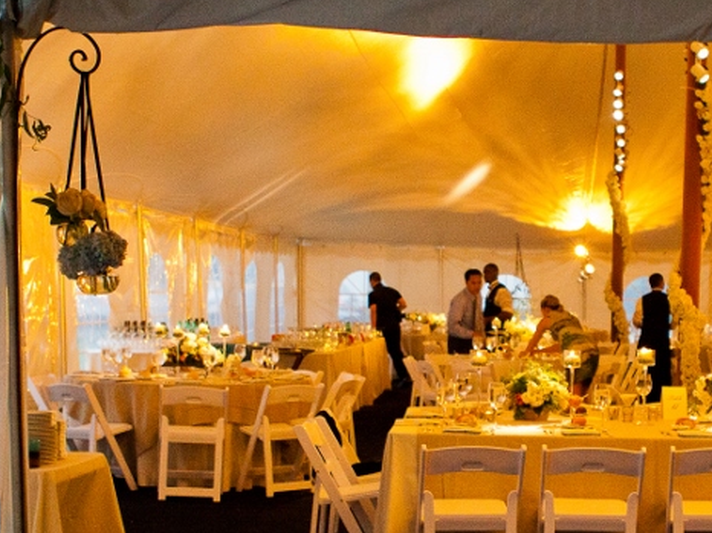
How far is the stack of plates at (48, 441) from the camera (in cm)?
473.4
